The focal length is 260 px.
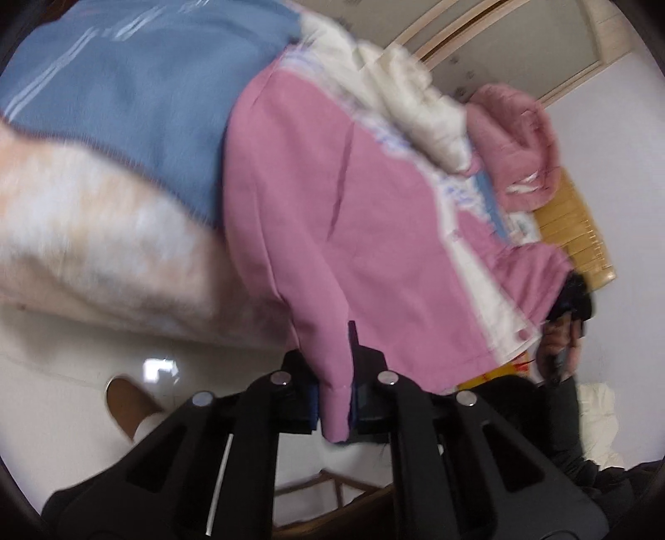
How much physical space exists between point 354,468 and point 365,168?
1.080 m

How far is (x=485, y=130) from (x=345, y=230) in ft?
3.681

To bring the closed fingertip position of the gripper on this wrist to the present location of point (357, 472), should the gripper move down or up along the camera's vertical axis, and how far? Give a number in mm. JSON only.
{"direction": "down", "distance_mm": 809}

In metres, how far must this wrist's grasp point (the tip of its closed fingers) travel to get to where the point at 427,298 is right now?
0.107

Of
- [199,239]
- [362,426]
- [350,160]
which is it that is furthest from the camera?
[350,160]

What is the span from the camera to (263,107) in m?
0.137

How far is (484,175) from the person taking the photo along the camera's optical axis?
0.803 m

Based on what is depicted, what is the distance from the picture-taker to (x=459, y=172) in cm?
38.9

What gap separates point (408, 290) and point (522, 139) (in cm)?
113.2

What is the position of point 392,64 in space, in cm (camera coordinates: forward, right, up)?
(27.9, 8.6, 28.9)

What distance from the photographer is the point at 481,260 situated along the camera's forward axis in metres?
0.327

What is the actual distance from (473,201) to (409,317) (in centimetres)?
36.5

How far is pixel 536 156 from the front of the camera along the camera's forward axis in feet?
2.584

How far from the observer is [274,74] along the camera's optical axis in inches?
6.04

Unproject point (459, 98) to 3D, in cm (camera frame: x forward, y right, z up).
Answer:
(110.9, 73.0, 95.8)

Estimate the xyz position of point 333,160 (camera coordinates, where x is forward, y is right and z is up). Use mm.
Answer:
(172, 1, 74)

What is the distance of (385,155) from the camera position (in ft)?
0.781

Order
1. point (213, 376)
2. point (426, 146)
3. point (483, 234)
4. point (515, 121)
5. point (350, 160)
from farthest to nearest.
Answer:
point (515, 121), point (213, 376), point (483, 234), point (426, 146), point (350, 160)

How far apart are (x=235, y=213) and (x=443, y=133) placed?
1.144 feet

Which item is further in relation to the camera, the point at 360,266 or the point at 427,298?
the point at 427,298

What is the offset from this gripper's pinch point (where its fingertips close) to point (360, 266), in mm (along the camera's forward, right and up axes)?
(34, 19, 34)

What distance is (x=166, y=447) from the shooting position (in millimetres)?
41

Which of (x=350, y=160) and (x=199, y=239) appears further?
(x=350, y=160)

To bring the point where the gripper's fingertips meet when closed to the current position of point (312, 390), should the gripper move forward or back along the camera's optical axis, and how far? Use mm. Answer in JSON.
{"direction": "back", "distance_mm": 58}

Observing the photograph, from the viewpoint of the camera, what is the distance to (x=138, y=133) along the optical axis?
9.4cm

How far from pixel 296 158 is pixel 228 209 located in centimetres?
7.5
